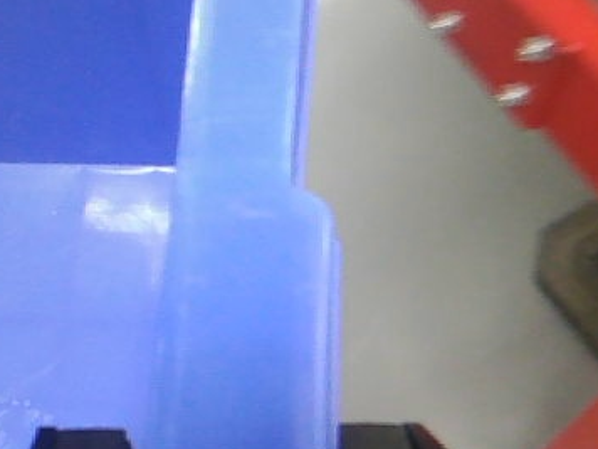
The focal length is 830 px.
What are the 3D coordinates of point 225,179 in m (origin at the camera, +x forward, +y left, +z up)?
(0.113, 0.010, 0.006)

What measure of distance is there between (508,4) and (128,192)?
32.6cm

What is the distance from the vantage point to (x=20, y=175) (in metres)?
0.300

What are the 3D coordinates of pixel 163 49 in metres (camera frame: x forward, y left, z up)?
(0.258, 0.042, 0.054)

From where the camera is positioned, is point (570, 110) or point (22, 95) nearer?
point (22, 95)

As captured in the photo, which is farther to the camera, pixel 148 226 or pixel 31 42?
pixel 148 226

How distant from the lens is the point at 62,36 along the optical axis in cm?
24.2

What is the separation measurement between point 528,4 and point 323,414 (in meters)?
0.480

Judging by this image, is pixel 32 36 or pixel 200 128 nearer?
pixel 200 128

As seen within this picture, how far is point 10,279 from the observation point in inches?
11.17

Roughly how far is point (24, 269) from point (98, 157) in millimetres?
48

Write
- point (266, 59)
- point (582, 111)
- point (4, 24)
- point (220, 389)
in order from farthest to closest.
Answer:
1. point (582, 111)
2. point (4, 24)
3. point (266, 59)
4. point (220, 389)

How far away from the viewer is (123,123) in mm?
271

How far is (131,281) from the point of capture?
288 millimetres

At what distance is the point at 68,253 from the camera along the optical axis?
292 mm

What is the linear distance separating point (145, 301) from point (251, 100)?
0.603ft

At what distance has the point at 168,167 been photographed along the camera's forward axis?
313 mm

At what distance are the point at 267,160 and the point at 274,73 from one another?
14 millimetres

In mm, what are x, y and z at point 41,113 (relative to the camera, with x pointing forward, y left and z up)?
(257, 81, 35)

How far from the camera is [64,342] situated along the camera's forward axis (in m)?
0.279

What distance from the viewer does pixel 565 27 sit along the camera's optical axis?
0.529m

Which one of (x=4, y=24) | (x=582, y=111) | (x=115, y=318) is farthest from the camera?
(x=582, y=111)

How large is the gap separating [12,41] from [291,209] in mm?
162
